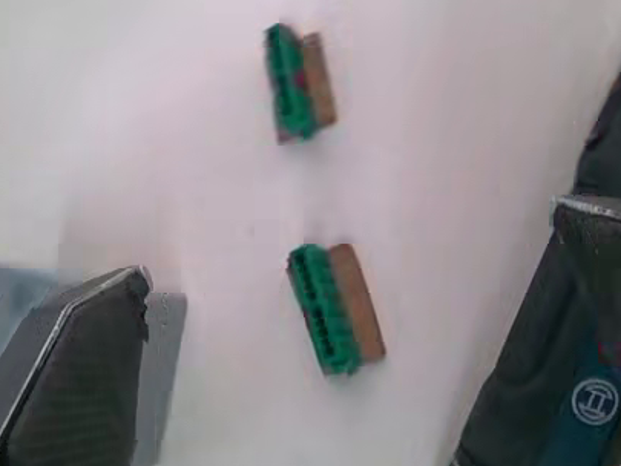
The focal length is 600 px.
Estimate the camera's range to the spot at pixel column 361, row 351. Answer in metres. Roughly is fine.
0.20 metres
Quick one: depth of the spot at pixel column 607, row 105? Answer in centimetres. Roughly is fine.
18 centimetres
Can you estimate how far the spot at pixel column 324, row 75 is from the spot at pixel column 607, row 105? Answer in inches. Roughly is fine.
4 inches
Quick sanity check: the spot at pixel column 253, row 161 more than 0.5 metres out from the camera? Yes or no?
no
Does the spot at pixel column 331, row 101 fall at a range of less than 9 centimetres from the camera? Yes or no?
no
